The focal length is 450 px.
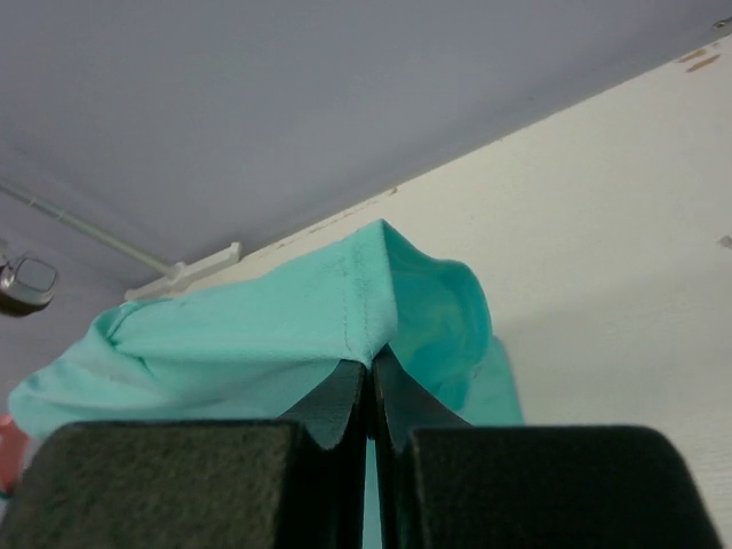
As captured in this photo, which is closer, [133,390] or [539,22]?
[133,390]

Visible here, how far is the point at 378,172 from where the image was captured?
71.8cm

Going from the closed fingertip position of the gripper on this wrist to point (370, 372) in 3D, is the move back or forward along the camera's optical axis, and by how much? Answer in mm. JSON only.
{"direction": "back", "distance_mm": 35}

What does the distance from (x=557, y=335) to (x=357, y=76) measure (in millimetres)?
407

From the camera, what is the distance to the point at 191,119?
2.112 feet

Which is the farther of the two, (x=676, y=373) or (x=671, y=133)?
(x=671, y=133)

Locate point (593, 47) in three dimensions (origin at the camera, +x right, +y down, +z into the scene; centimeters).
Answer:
(27.1, -29.1, 55.2)

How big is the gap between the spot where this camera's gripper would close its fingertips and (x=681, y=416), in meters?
0.333

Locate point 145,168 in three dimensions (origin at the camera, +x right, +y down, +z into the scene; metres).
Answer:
(-0.371, -0.183, 0.722)

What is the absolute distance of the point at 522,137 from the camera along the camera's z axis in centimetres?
59.8

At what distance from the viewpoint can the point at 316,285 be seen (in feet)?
0.491

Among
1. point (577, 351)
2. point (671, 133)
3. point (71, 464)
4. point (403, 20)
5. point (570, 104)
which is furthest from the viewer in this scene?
point (570, 104)

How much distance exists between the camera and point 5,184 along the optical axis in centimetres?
70.3

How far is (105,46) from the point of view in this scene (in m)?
0.555

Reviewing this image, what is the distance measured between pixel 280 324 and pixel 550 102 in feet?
1.928

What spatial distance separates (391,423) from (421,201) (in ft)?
1.929

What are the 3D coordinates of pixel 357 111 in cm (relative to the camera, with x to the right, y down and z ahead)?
(-2.5, -23.9, 63.2)

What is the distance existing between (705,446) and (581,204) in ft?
0.875

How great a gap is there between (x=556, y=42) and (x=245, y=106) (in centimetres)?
41.5

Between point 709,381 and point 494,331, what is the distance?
0.191 metres

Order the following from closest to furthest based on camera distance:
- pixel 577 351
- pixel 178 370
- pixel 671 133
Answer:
pixel 178 370, pixel 577 351, pixel 671 133

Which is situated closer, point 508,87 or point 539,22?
point 539,22

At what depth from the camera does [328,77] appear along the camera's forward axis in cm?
58.8

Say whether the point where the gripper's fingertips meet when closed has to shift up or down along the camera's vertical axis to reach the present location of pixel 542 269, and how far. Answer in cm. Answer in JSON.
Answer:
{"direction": "up", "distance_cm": 3.1}

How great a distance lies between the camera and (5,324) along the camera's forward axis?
80.7cm

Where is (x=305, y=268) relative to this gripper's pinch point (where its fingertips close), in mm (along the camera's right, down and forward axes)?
(-23, -23, 7)

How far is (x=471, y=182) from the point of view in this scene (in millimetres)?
610
